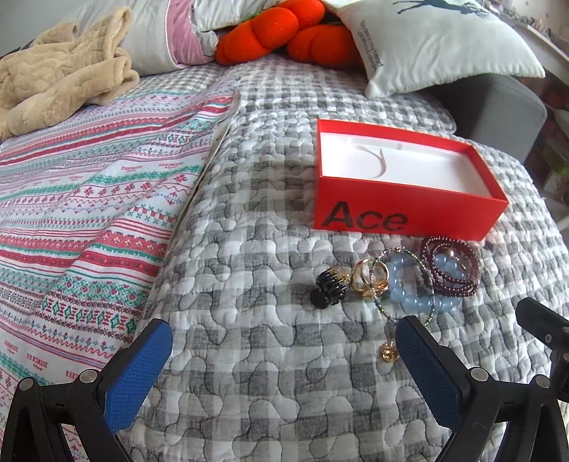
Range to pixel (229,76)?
54.2 cm.
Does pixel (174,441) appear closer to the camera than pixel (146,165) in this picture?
Yes.
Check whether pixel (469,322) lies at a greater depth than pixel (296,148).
No.
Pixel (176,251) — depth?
23.2 cm.
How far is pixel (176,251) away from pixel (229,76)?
51.4 cm.
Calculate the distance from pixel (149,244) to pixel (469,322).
33.2 cm.
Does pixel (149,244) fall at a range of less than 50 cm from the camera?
Yes.
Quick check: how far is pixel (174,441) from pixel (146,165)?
37.1 cm.
